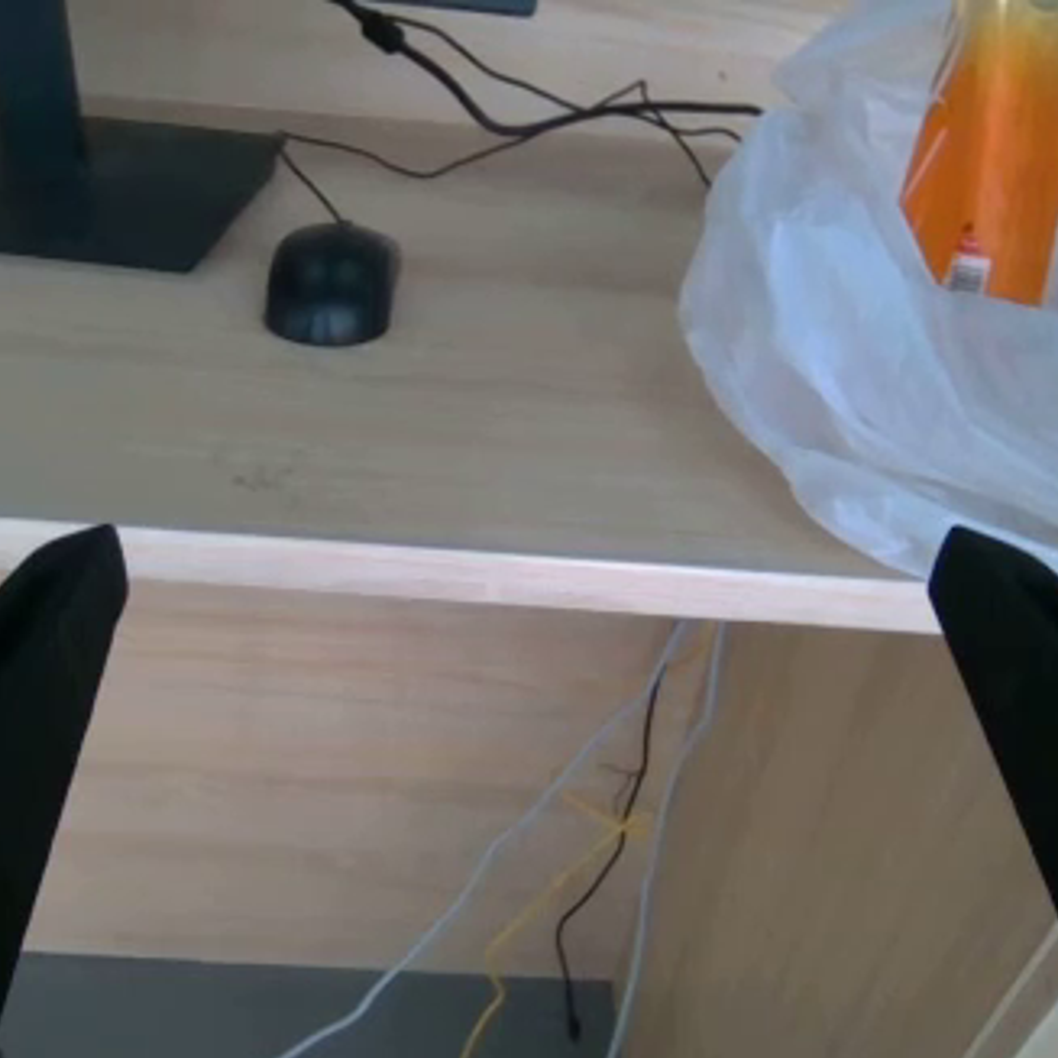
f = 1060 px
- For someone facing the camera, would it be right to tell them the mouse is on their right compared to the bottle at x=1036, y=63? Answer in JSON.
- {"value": "yes"}
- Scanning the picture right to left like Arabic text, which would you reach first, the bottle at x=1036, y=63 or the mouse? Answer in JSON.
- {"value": "the bottle"}
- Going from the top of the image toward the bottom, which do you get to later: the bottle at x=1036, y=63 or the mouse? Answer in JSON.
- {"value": "the mouse"}
